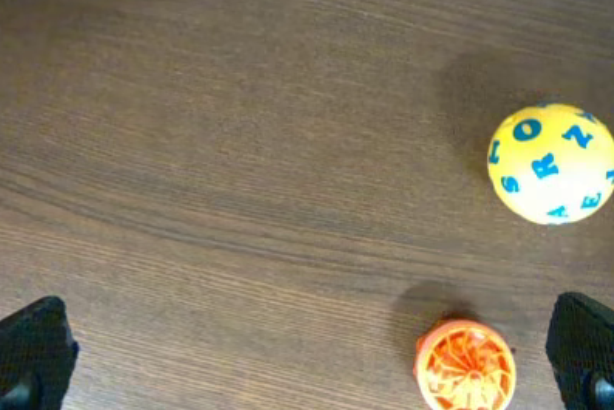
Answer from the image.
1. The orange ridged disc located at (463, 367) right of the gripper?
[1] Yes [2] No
1
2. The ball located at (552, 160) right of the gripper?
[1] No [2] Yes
2
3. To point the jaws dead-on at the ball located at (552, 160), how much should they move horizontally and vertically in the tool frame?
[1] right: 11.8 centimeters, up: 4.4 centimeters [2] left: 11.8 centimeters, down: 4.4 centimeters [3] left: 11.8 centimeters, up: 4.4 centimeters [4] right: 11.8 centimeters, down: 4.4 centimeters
4
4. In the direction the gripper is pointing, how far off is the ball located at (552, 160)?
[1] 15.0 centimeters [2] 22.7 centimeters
1
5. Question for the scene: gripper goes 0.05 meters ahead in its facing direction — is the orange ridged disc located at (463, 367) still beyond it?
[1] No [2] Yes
2
